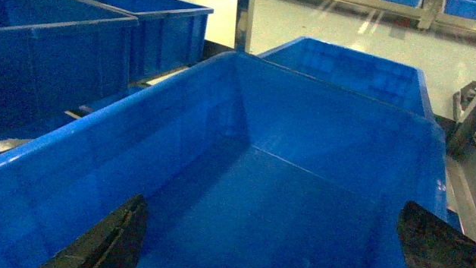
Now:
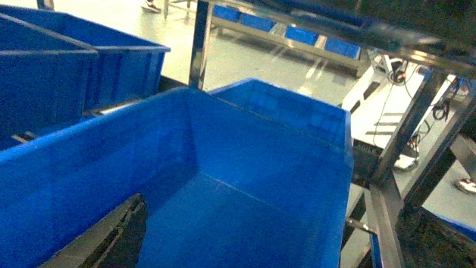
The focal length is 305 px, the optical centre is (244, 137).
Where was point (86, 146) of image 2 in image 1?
[127, 125]
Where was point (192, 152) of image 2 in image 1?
[243, 124]
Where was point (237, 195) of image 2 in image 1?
[295, 171]
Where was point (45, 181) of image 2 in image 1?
[87, 167]
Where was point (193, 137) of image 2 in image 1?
[244, 108]
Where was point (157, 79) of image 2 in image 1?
[201, 44]
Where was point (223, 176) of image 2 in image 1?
[278, 150]
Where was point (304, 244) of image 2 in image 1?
[375, 228]
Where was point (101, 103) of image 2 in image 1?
[147, 73]
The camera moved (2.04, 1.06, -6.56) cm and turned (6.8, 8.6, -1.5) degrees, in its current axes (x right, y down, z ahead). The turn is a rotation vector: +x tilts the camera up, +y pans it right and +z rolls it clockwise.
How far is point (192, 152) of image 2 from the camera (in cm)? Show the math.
Same point in image 1: (243, 124)
Lens distortion: small
Corrected for the turn = (243, 124) rotated by (-6.8, -8.6, 1.5) degrees = (197, 160)
Disparity in y = 160 - 152 = 8 px, too small to triangulate
Depth by eye: about 61.5 cm
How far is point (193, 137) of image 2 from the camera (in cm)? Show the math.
Same point in image 1: (244, 108)
Lens distortion: small
Corrected for the turn = (244, 108) rotated by (-6.8, -8.6, 1.5) degrees = (198, 144)
Disparity in y = 144 - 137 = 7 px, too small to triangulate
Depth by eye: about 60.0 cm
